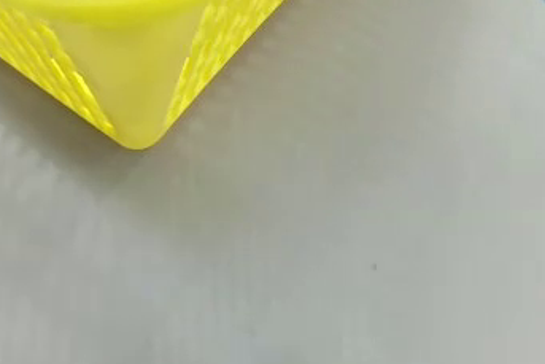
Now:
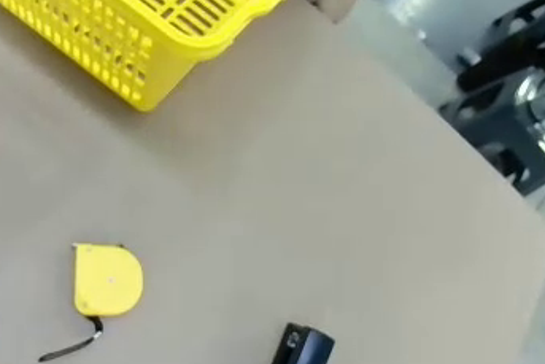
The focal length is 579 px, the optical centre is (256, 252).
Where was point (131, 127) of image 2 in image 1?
[115, 184]
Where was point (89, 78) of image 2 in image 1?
[37, 90]
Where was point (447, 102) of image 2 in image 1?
out of view
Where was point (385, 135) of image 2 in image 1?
out of view
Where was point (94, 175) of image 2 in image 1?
[42, 289]
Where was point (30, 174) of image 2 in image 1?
out of view
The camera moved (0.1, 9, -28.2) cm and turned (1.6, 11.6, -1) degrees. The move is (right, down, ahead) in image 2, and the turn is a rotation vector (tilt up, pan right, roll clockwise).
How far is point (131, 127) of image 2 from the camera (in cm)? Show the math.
In image 1: (115, 184)
Lens distortion: small
With the camera's turn undone = (115, 184) rotated by (-1.6, -11.6, 1) degrees = (-16, 192)
Disparity in x = -16 - 131 = -147 px
Pixels from centre = -16 - 256 = -272 px
Depth = (focal length · move right - pixels from centre · move ahead) / disparity = (579 · 0.1 - (-272) · (-28.2)) / (-147) = (57.9 - 7670.4) / (-147) = -7612.5 / (-147) = 51.8 cm
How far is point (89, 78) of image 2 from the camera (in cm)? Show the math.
In image 1: (37, 90)
Lens distortion: too large to triangulate
Estimated depth ≈ 52.2 cm
